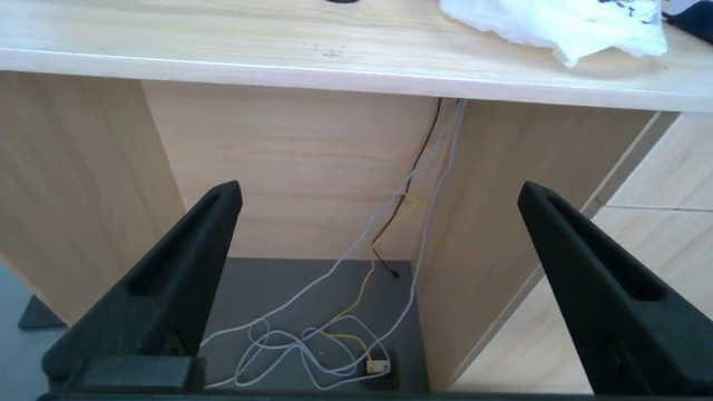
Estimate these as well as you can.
Estimate the camera's range to the surface at (574,18).
A) 71 cm
B) 34 cm
B
The surface at (226,354) and the surface at (285,128): which is further from the camera?
A) the surface at (226,354)
B) the surface at (285,128)
A
Relative to the camera, is the surface at (625,71) farther off than the surface at (242,293)?
A) Yes
B) No
B
Find the depth of the surface at (203,159).
A) 155 cm
B) 99 cm
B
Please determine how far apart the surface at (574,18) and the surface at (285,128) are.
A) 70 cm
B) 49 cm
C) 100 cm
A
How far is the surface at (203,159) away from the surface at (242,293)?
A) 102 cm
B) 221 cm
C) 47 cm
D) 482 cm
C
Camera distance of the surface at (136,381)?
A) 11 cm
B) 20 cm
C) 6 cm
D) 4 cm
C
